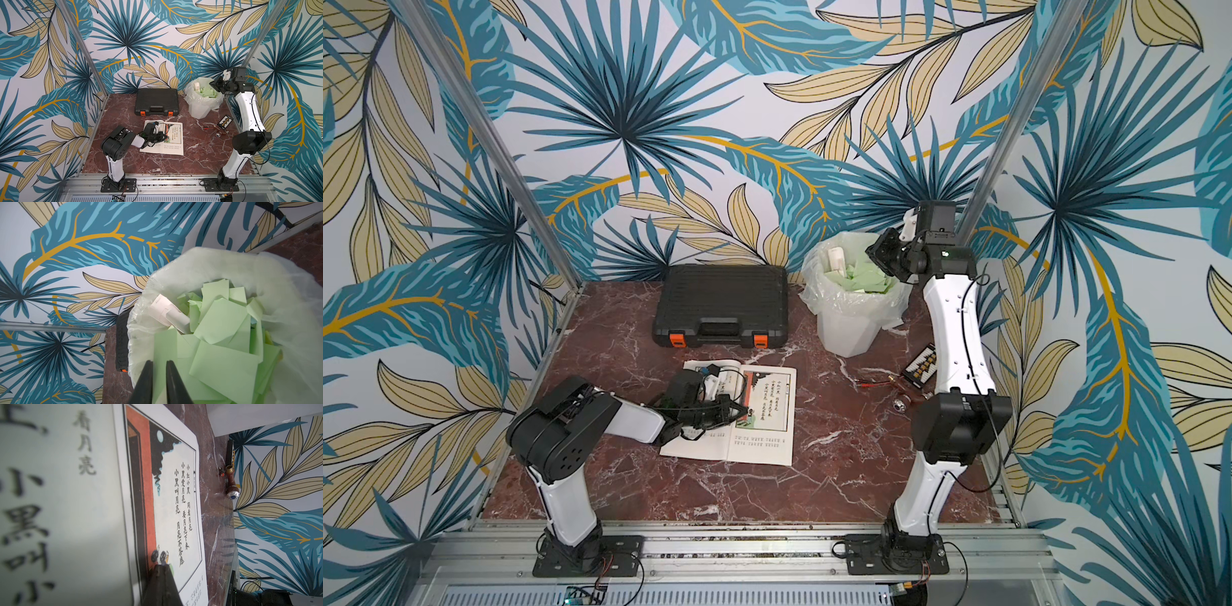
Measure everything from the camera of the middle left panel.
Q1. How far does the hand have to reach forward to get level with the white paper roll seen at (169, 313)? Give it in mm. Leave out the unit.
A1. 123

Q2. Gripper aimed at the white paper roll seen at (169, 313), within 48 millimetres?
A2. Yes.

